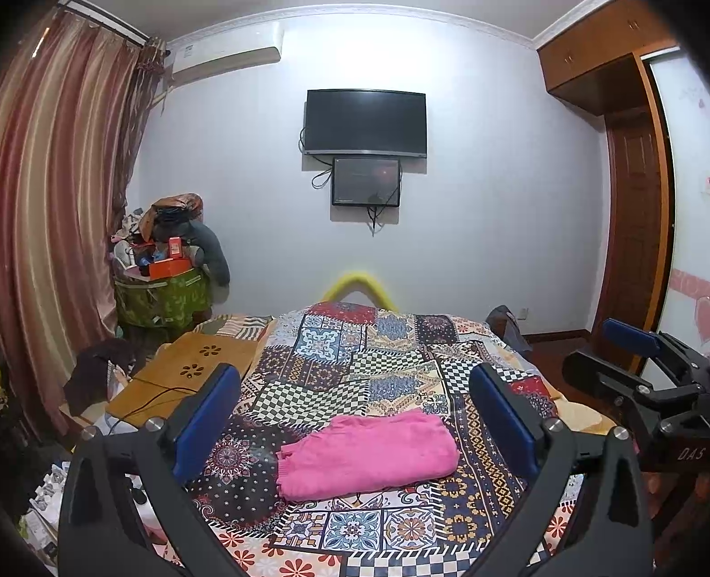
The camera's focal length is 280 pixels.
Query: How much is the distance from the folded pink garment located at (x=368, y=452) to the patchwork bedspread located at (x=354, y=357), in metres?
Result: 0.439
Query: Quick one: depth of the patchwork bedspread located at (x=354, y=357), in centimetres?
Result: 80.1
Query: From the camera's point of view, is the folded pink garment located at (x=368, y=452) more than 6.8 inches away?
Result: yes
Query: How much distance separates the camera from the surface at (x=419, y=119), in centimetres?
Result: 141.3
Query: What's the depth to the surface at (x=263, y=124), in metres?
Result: 1.482
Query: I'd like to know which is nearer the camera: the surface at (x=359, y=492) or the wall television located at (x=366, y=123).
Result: surface at (x=359, y=492)
